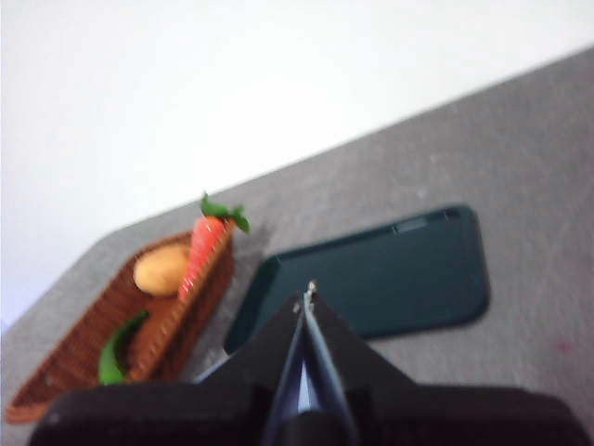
depth check: the spot at (240,285) vs the spot at (350,345), which is farther
the spot at (240,285)
How far away does the spot at (135,360) sit from the point where this was shot? Report lengths in inches.
approximately 19.2 in
What depth would a depth sensor at the camera report for the spot at (444,65)? Report lengths in inches.
approximately 27.1 in
How far from the camera would you say the spot at (170,117) is? Report lengths in inches.
approximately 33.3 in
